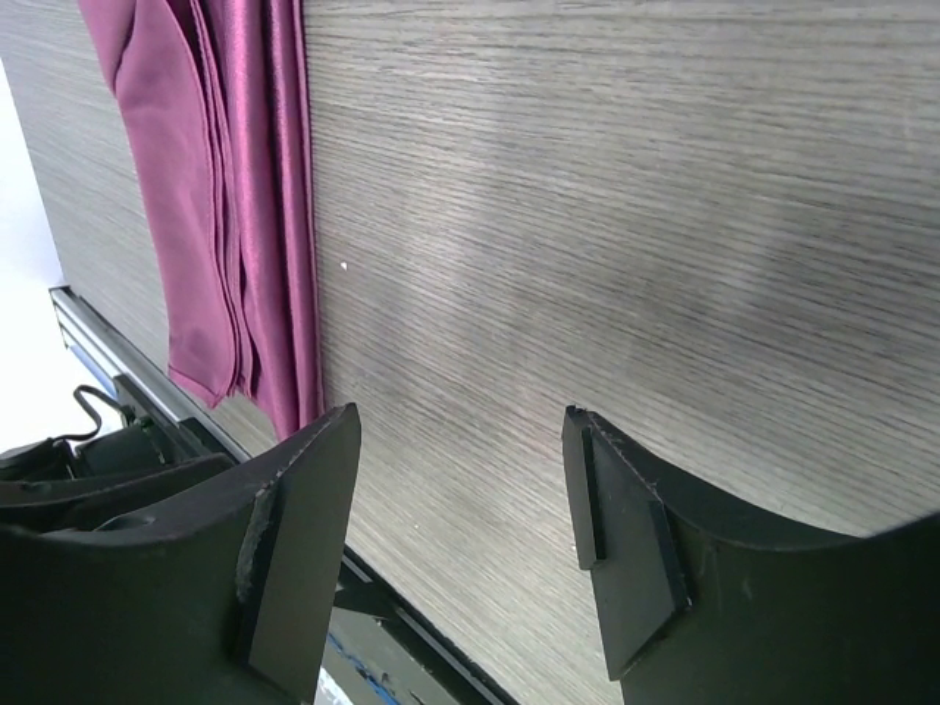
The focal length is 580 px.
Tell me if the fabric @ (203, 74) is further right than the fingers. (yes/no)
no

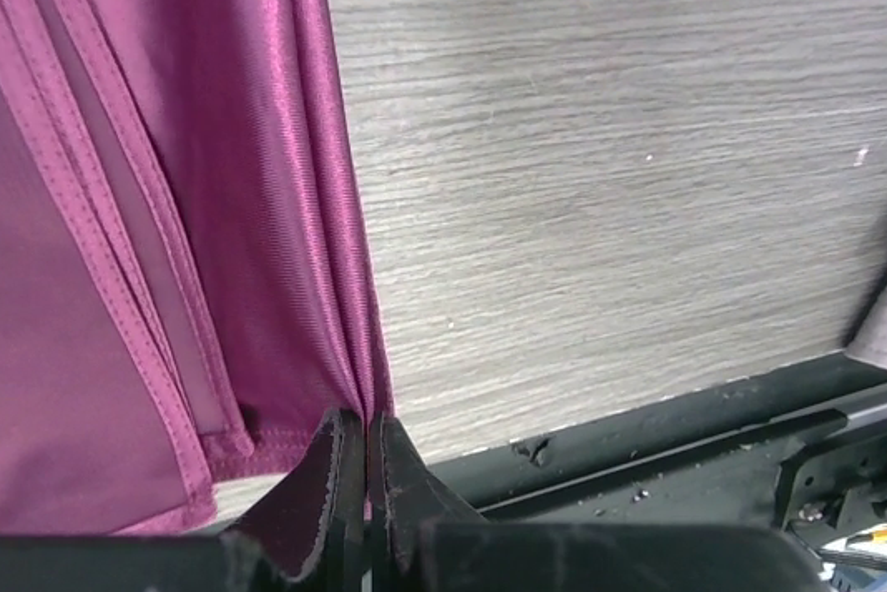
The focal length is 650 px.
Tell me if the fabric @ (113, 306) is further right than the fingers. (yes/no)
no

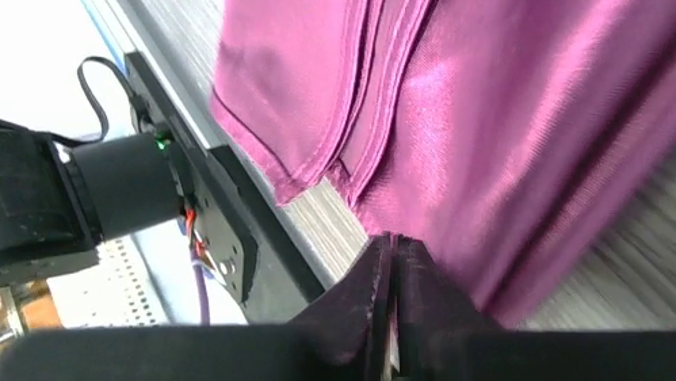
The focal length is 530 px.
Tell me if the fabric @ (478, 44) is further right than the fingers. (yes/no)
yes

